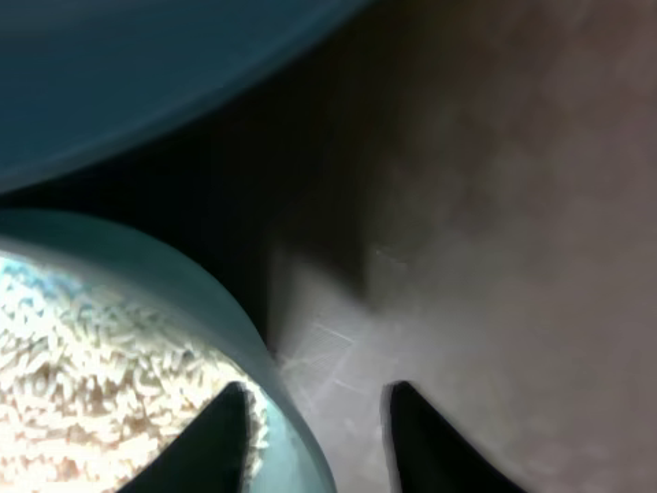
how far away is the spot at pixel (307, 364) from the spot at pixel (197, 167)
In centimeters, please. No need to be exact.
6 cm.

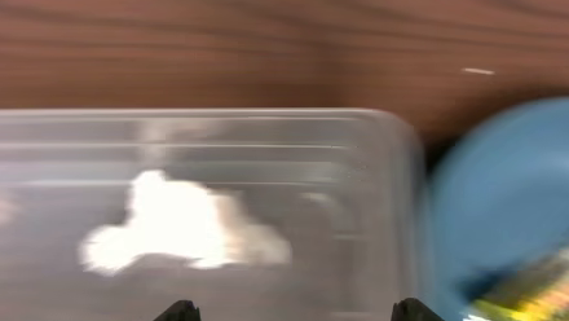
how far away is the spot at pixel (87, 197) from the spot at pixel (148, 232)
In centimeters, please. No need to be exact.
5 cm.

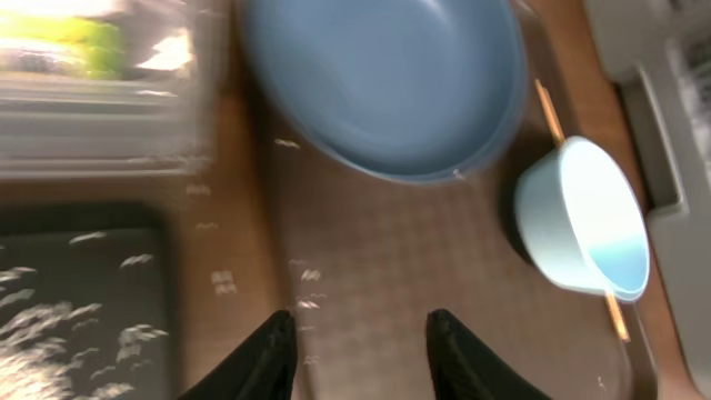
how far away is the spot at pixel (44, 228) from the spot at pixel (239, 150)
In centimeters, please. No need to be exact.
12 cm.

